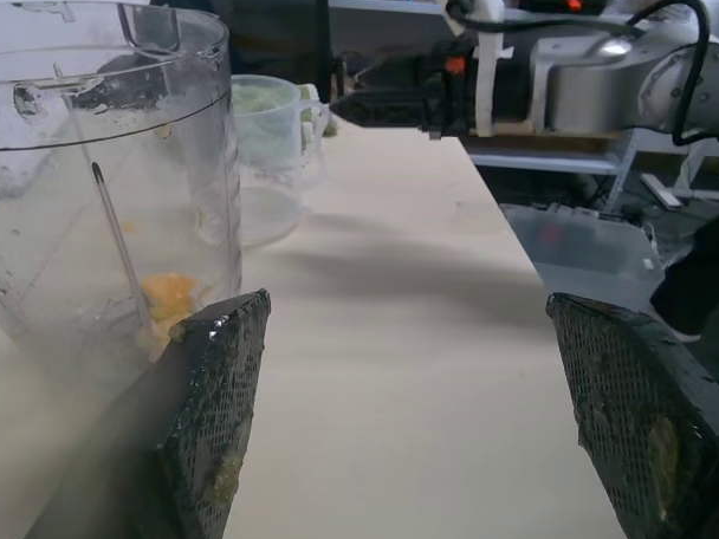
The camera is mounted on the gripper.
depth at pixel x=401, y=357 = 28.5 cm
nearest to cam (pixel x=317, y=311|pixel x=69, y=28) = pixel x=69, y=28
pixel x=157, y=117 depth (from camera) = 15.1 cm
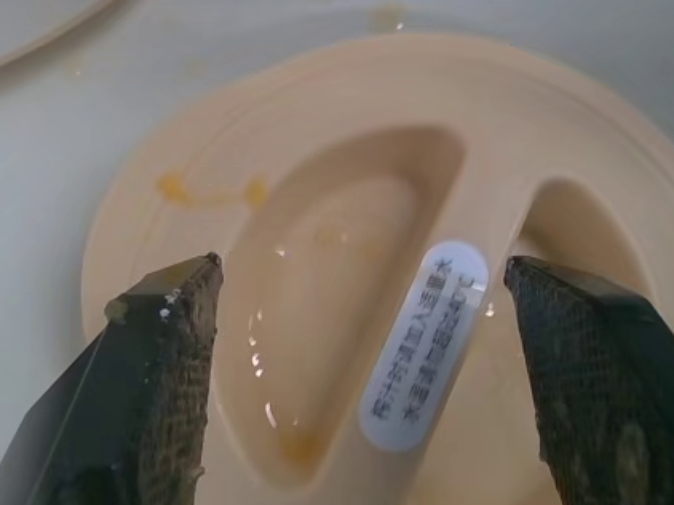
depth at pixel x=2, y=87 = 15.8 cm
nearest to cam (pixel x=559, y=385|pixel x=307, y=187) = pixel x=559, y=385
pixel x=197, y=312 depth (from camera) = 9.5 cm
